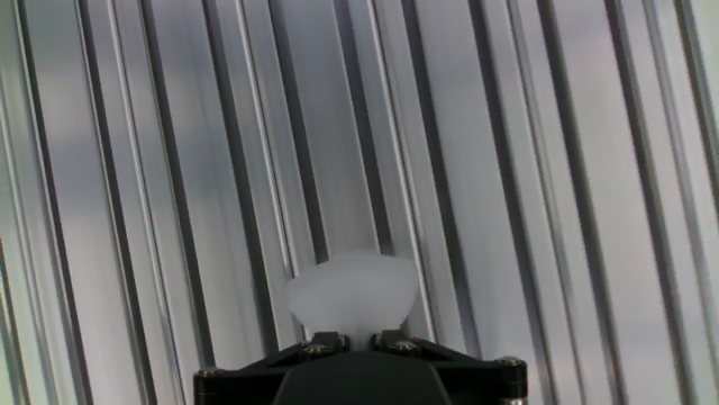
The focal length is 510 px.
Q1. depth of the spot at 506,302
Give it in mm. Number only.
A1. 307

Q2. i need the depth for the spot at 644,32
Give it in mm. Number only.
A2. 305

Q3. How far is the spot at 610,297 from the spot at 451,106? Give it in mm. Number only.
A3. 149

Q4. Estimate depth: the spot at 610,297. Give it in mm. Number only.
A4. 305

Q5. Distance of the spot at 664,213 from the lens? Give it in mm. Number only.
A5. 304

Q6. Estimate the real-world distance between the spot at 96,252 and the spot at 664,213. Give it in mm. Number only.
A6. 348

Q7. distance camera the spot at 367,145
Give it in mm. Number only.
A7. 312

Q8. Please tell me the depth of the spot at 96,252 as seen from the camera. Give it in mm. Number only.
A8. 318

